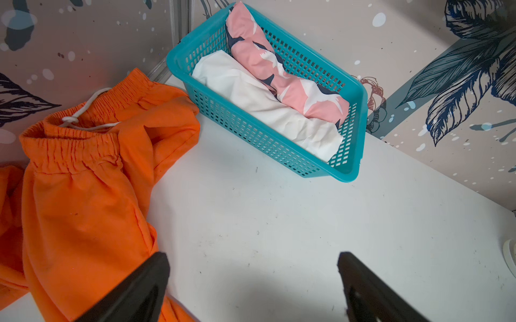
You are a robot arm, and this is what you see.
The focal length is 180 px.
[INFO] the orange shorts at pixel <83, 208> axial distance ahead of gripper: 105 mm
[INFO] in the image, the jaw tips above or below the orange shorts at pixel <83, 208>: below
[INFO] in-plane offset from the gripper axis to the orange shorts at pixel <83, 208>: left by 205 mm, down by 60 mm
